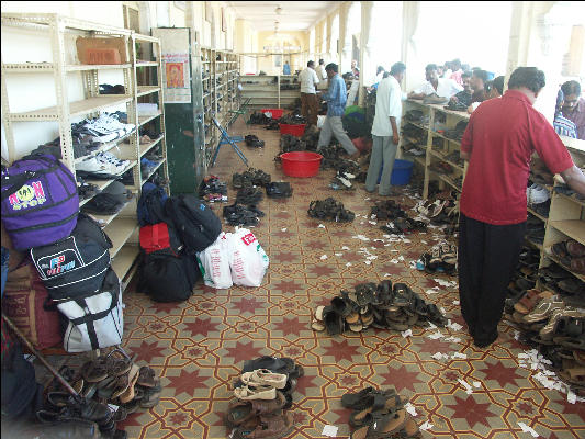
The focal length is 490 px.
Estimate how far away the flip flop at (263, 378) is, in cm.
314.6
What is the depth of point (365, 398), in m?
3.18
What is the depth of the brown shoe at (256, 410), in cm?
300.0
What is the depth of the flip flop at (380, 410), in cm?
302.1
